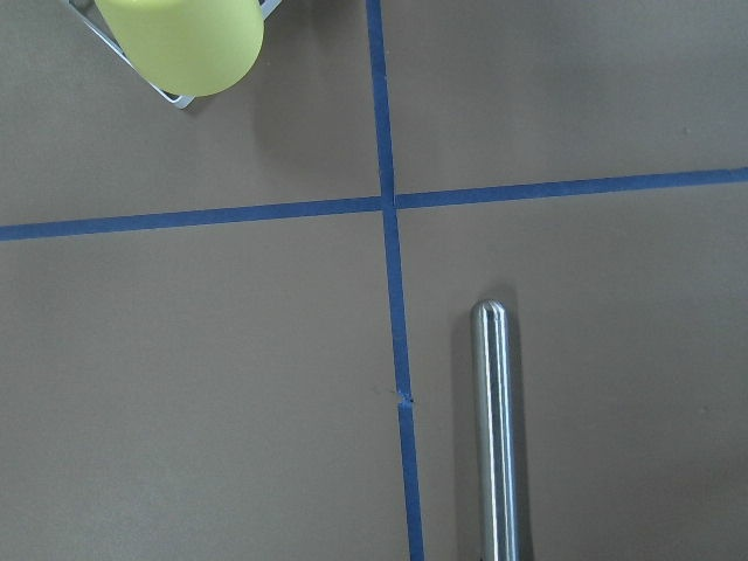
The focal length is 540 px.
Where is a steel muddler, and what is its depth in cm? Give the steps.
Location: (496, 431)
Edges: (479, 431), (512, 430)
Span in the image = √((512 − 479)² + (431 − 430)²) = 33 px
Actual span ≈ 2.2 cm
Depth = focal length × actual span ÷ span in the image = 540 × 2.2 ÷ 33 = 36.0 cm
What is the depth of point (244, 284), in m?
0.373
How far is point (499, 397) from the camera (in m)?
0.360
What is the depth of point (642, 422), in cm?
37.5
